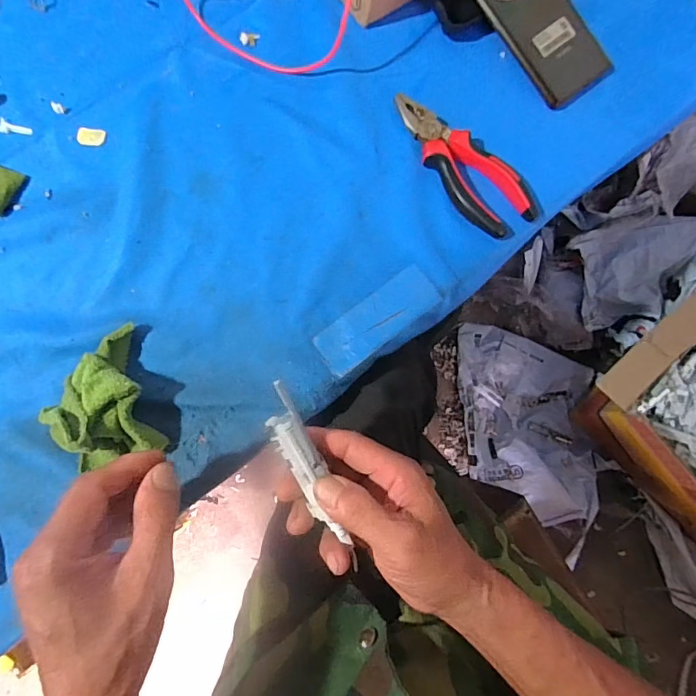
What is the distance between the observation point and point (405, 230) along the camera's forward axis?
392 millimetres

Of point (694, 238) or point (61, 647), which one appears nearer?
point (61, 647)

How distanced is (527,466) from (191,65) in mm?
880

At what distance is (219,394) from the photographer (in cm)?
35.7

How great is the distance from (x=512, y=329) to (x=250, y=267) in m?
0.80

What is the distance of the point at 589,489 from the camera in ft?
2.90

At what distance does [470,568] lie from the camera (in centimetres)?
28.2

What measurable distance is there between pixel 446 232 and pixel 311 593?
327mm

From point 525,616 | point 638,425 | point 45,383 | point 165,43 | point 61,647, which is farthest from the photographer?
point 638,425

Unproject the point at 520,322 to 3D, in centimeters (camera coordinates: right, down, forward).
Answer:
(39.1, -5.9, 102.3)

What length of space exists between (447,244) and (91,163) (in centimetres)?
33.2

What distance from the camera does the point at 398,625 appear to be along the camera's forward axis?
1.156 ft

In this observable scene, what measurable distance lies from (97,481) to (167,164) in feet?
0.94

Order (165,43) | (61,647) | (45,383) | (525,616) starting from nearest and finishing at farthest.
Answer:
(61,647), (525,616), (45,383), (165,43)

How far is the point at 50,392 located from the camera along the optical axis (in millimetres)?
353

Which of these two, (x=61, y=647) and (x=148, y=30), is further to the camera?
(x=148, y=30)

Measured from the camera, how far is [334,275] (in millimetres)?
384

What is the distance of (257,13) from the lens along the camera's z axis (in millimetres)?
427

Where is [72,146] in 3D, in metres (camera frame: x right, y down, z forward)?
(-0.256, -0.186, 0.393)

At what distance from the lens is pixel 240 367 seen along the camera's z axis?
0.36 metres

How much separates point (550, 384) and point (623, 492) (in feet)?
0.87

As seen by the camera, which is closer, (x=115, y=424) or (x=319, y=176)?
(x=115, y=424)

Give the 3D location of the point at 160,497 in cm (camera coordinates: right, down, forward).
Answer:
(-11.2, 8.9, 25.9)
